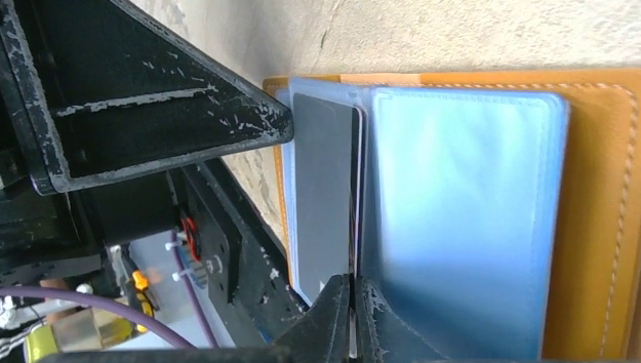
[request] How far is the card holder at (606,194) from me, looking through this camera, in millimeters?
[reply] 85 millimeters
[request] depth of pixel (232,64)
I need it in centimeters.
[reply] 23.8 centimeters
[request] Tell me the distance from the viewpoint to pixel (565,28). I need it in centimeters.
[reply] 8.8 centimeters
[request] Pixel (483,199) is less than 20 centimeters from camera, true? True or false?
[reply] true
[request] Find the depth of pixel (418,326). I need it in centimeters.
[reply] 12.8 centimeters
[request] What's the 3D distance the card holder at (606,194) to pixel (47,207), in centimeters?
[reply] 29.1 centimeters
